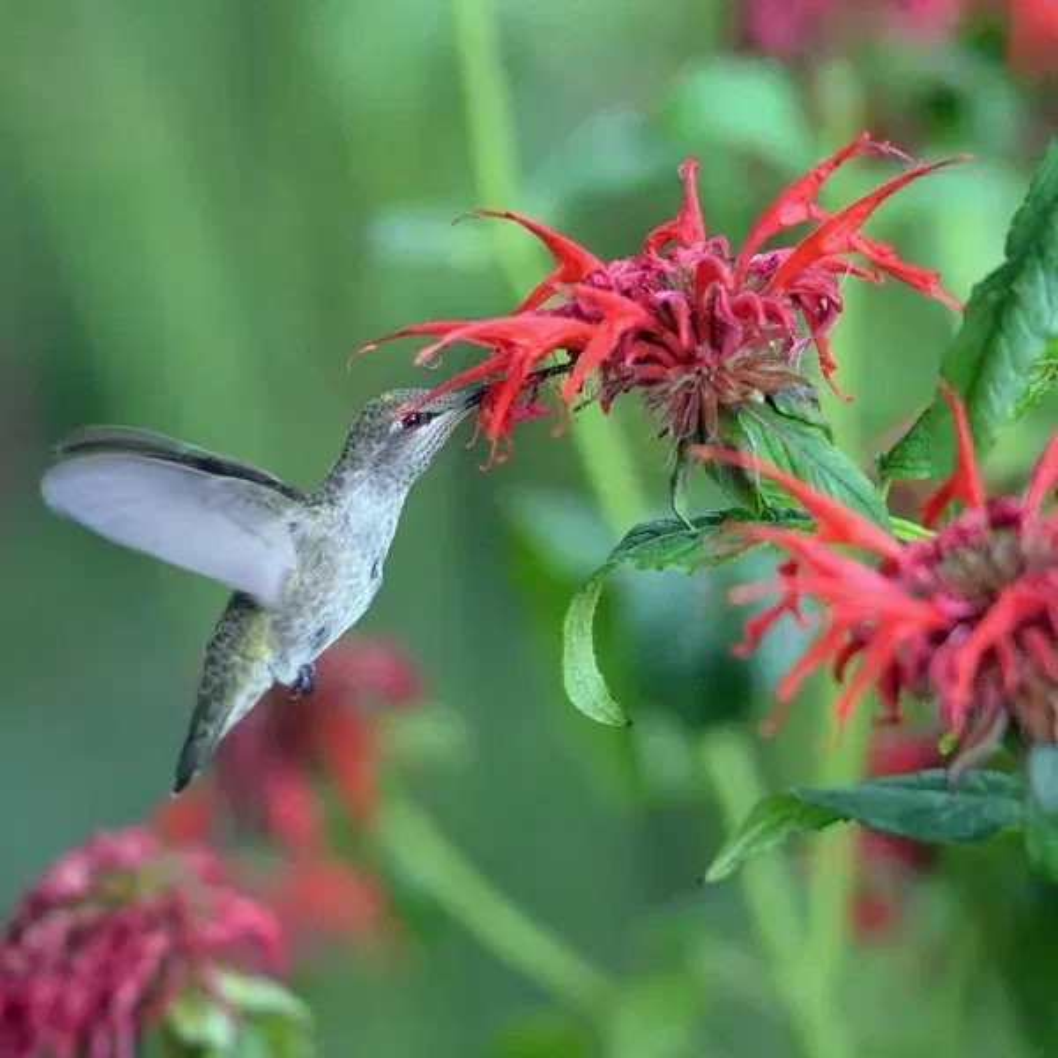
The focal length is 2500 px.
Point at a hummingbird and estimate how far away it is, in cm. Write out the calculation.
Position in the image: (256, 540)
Edge pixels: (55, 512), (478, 402)
Size in pixels = √((478 − 55)² + (512 − 402)²) = 437 px
Real size ≈ 6.5 cm
Distance from the camera = focal length × real size ÷ size in pixels = 2500 × 6.5 ÷ 437 = 37.2 cm
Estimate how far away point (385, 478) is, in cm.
37.1
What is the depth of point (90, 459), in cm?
33.9
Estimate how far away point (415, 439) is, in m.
0.36
